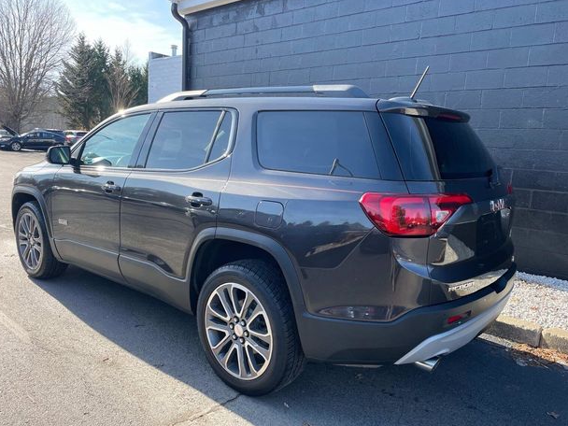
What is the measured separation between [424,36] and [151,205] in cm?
433

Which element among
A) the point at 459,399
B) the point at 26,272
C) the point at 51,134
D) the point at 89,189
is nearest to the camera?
the point at 459,399

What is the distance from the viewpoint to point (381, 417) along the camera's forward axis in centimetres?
276

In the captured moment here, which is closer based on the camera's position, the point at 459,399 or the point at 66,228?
the point at 459,399

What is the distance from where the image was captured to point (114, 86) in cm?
3751

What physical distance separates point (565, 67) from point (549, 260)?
2143 millimetres

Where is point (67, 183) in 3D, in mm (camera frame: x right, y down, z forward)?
(-1951, -265, 4221)

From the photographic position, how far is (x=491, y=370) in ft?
11.1

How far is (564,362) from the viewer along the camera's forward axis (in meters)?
3.59

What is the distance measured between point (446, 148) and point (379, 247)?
0.78 meters

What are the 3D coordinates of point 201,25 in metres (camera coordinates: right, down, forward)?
(-1.56, -3.53, 8.83)

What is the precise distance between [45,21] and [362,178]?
43955 millimetres

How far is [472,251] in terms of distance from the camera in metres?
2.56

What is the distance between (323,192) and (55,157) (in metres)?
2.95

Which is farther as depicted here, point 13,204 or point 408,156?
point 13,204

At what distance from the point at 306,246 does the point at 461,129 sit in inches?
51.7

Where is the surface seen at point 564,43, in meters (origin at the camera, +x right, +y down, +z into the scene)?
(3.03, -1.83, 5.02)

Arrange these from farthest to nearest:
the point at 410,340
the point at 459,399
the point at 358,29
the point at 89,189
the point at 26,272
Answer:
the point at 358,29
the point at 26,272
the point at 89,189
the point at 459,399
the point at 410,340

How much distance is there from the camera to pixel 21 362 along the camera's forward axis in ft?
10.4

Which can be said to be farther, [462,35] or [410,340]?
[462,35]

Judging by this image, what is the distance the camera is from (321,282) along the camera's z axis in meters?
2.50

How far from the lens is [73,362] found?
3.20 m

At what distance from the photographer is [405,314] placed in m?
2.36
